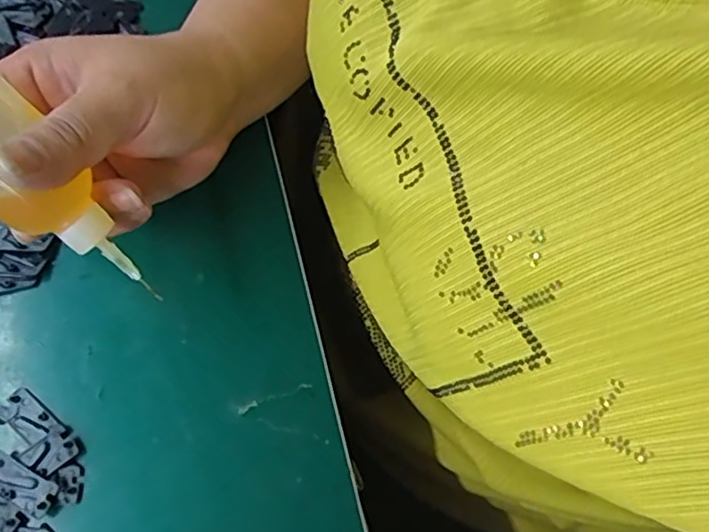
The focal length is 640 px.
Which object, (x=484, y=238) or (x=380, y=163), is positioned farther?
(x=380, y=163)

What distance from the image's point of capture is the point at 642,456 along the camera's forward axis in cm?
17.0

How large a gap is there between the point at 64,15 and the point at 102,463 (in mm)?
248

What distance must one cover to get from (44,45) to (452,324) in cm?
20.1

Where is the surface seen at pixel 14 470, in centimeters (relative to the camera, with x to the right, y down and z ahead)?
(-15.5, 9.3, 28.2)

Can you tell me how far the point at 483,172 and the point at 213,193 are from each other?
17.2 cm

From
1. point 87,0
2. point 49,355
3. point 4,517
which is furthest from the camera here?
point 87,0

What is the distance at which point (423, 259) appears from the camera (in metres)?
0.224

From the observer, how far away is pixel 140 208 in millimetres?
269

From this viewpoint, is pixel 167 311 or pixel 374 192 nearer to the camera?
pixel 374 192

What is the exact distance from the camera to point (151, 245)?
32.1 cm

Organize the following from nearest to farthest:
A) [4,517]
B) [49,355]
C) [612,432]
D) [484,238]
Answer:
[612,432] < [484,238] < [4,517] < [49,355]

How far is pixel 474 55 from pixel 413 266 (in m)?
0.074

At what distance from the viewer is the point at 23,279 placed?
1.028 feet

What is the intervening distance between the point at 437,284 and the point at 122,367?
0.173 m

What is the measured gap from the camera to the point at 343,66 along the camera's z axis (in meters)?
0.243

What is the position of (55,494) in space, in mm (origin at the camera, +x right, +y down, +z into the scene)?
(-135, 103, 281)

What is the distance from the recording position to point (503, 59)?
18.9cm

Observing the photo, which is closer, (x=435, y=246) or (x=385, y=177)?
(x=435, y=246)

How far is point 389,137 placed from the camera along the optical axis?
24.1 cm

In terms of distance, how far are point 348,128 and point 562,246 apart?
107 millimetres

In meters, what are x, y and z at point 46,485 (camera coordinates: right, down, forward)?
(-0.139, 0.099, 0.281)

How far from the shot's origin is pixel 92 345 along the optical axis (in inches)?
12.18
